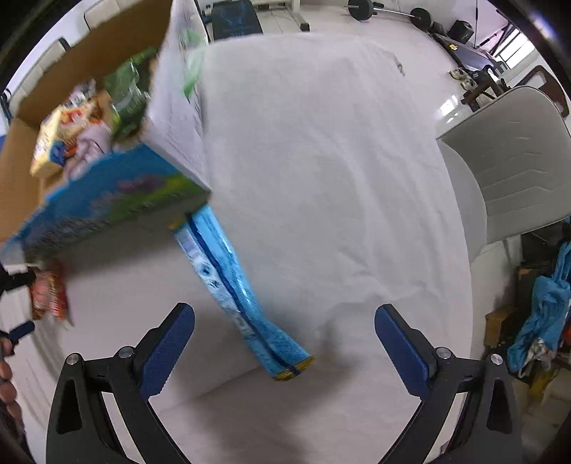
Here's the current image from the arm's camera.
Input: how far away is point (203,285) from the camera in this shot
Output: 0.165 m
Input: Range to point (402,412)?
Output: 0.159 m
Input: What's the spatial distance between point (240,210) and point (303,179)?
Output: 0.056 m
Input: Estimate depth: point (252,397).
Output: 0.158 m
Input: Please give distance of point (444,150) from point (350,69).
Output: 0.491 m
Input: How far into the scene is point (350,69), counting from the camera?
Output: 0.183 m
